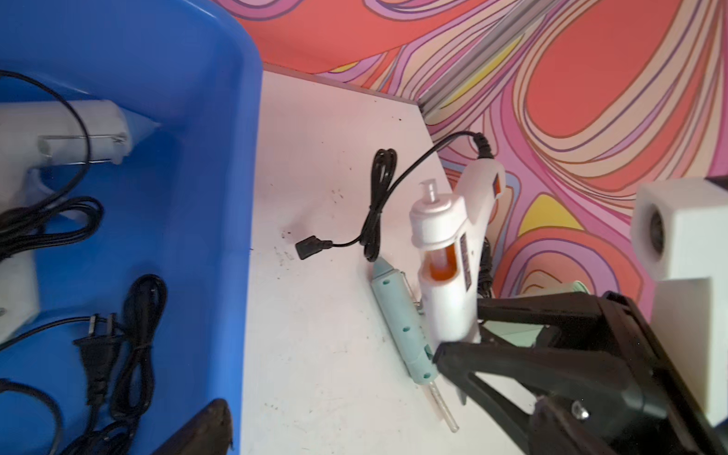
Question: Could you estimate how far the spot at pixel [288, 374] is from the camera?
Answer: Depth: 12.3 inches.

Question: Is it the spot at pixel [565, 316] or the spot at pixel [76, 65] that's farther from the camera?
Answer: The spot at pixel [76, 65] is farther.

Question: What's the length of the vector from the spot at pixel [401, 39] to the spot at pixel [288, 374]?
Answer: Around 20.5 inches, point to point.

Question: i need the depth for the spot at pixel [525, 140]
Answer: 23.6 inches, roughly.

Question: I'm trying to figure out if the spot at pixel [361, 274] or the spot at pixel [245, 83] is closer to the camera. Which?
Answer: It looks like the spot at pixel [245, 83] is nearer.

